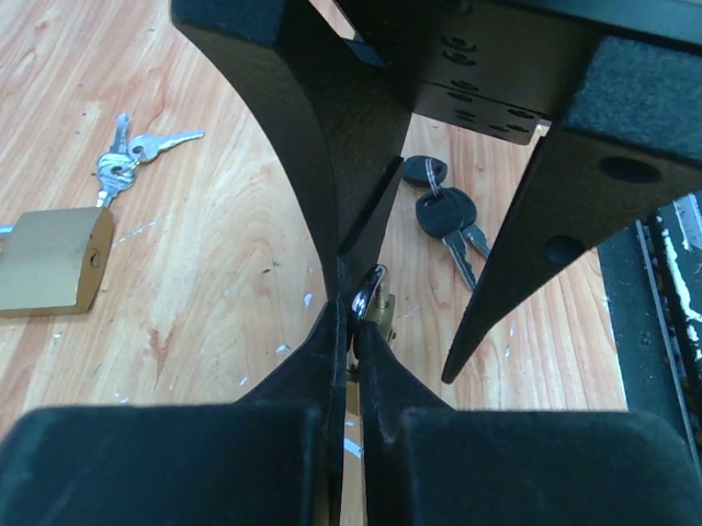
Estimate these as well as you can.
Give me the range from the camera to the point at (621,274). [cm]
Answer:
22.3
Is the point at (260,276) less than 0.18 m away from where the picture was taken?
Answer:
No.
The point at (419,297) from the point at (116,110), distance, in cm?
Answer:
22.8
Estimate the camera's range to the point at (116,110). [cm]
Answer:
30.2
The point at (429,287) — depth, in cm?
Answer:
22.1
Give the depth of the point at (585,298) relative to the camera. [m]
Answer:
0.212
